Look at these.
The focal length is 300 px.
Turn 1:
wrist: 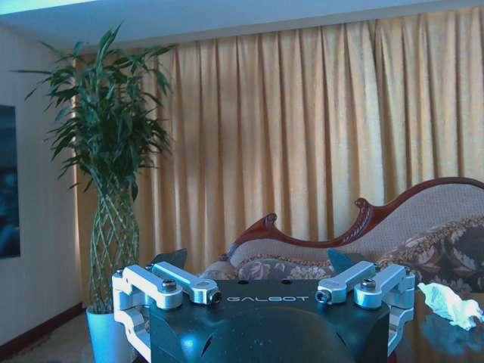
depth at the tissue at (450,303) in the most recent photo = 0.53m
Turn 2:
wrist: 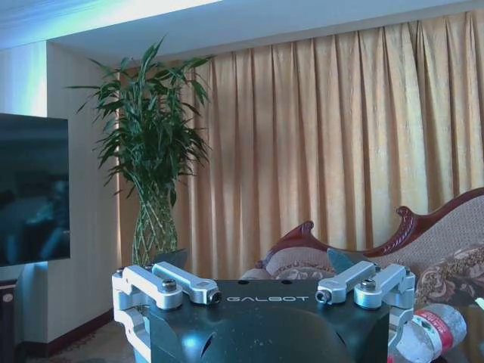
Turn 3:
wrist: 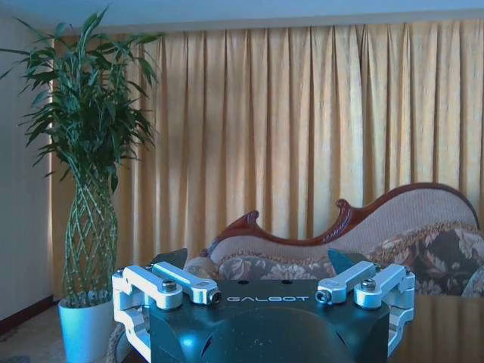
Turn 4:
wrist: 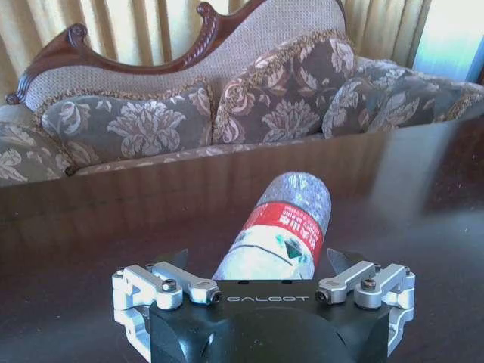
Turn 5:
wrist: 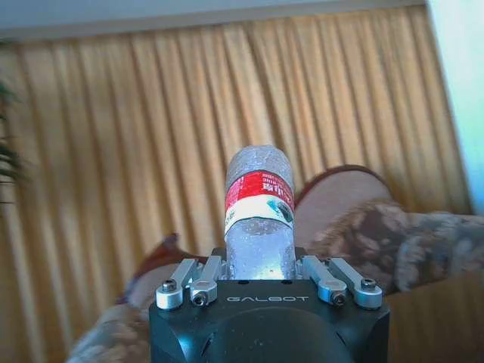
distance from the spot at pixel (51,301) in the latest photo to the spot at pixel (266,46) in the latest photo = 2.43m
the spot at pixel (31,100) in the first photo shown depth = 2.25m
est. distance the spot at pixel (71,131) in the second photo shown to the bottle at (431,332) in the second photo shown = 2.61m
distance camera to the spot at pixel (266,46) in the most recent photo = 2.36m
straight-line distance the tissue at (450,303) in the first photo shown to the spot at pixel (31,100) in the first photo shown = 2.76m
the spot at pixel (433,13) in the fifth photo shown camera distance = 2.13m
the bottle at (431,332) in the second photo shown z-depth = 0.44m
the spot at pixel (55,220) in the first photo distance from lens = 2.46m
